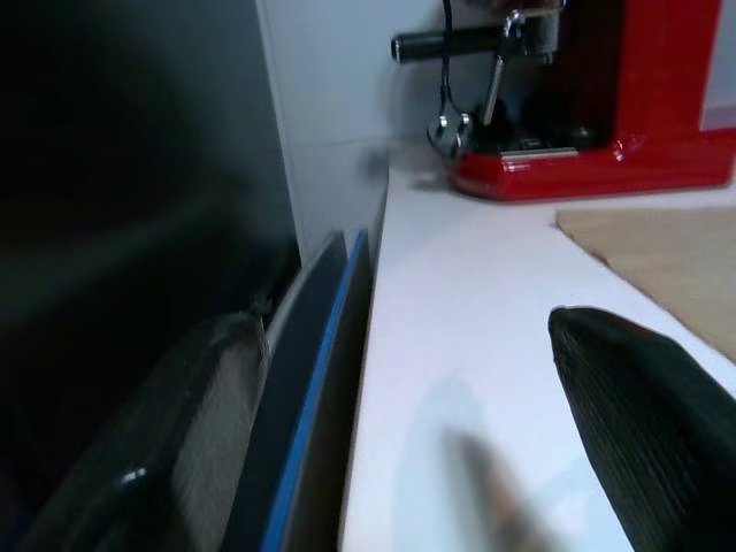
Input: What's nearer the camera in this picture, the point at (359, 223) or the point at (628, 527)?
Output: the point at (628, 527)
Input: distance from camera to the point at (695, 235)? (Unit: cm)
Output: about 31 centimeters
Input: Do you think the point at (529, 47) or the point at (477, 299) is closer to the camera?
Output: the point at (477, 299)
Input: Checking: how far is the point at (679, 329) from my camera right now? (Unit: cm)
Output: about 20 centimeters
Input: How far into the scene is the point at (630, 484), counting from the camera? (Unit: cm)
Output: about 7 centimeters
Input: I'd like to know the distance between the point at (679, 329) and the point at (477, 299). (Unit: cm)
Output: about 9 centimeters
